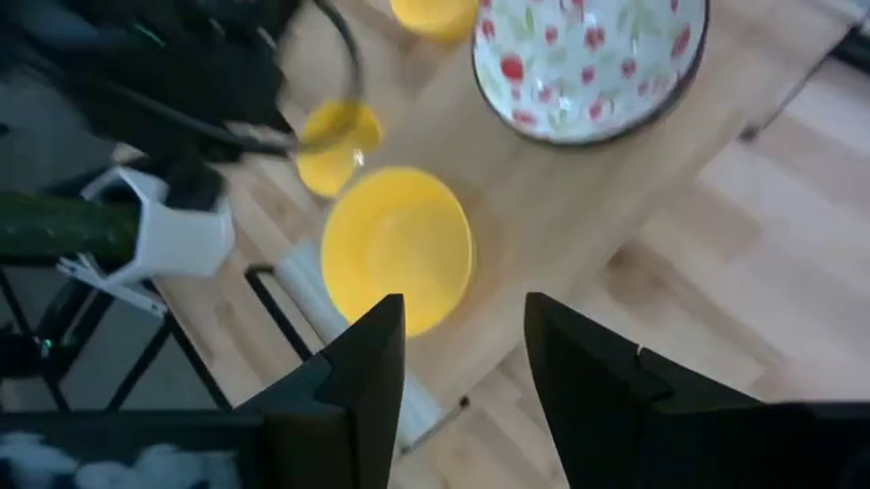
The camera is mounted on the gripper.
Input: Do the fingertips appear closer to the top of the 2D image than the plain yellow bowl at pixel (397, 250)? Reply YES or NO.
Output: NO.
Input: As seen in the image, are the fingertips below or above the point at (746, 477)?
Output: In the image, the fingertips are above the point at (746, 477).
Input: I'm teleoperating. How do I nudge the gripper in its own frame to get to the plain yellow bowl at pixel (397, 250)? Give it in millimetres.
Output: The fingertips will meet the plain yellow bowl at pixel (397, 250) after a gripper-frame move of 38 mm left, 70 mm down and 221 mm forward.
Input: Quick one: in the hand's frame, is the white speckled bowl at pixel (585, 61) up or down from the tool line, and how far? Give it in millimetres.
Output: To line the gripper up with the white speckled bowl at pixel (585, 61) in its own frame, it must move 65 mm up.
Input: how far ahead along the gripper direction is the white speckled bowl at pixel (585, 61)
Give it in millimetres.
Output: To be level with the white speckled bowl at pixel (585, 61), the gripper must still advance 200 mm.
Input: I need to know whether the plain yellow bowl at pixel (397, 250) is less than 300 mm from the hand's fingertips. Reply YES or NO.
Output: YES
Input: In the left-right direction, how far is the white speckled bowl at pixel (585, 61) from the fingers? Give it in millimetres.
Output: The left/right displacement of the white speckled bowl at pixel (585, 61) relative to the tool tip is 84 mm right.
